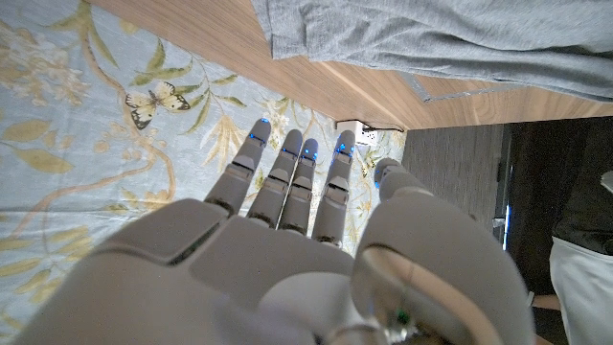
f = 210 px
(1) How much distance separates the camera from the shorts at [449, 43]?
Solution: 23.6 cm.
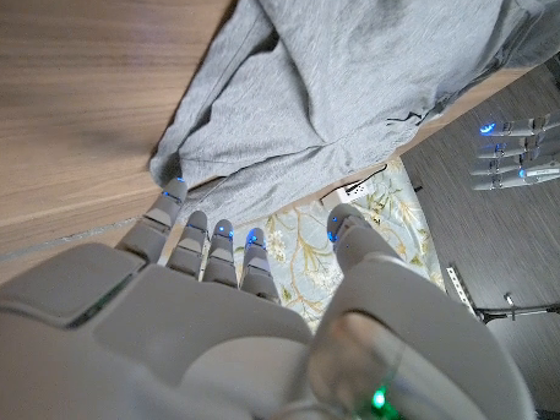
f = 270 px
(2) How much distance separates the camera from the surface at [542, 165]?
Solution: 35.6 cm.
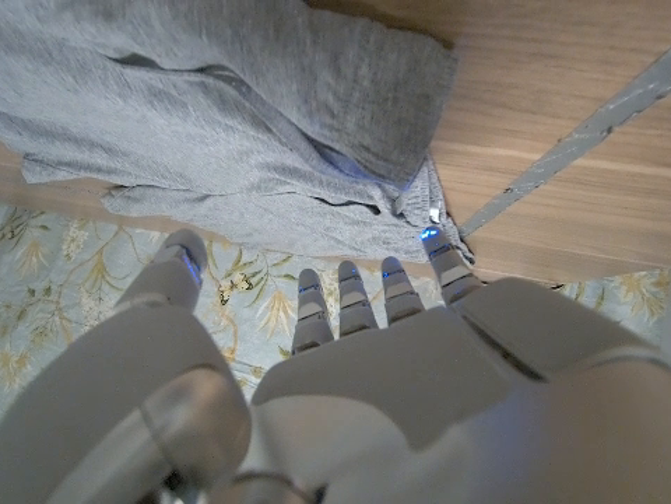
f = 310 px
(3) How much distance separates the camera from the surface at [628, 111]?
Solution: 15.5 cm.
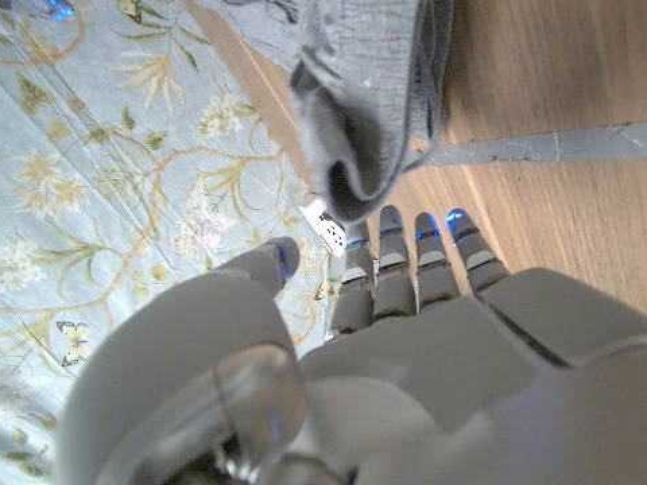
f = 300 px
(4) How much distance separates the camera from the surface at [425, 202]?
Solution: 33.6 cm.
